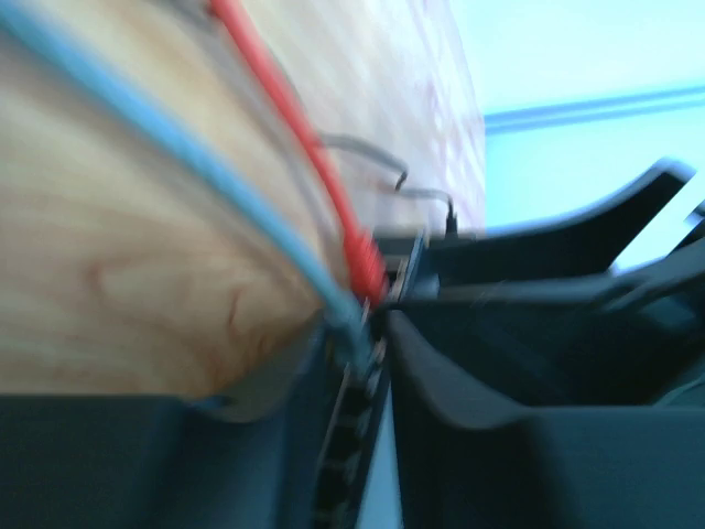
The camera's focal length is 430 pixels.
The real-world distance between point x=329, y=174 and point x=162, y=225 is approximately 0.07 m.
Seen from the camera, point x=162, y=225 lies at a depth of 0.09 m.
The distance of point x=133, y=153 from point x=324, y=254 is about 0.09 m.
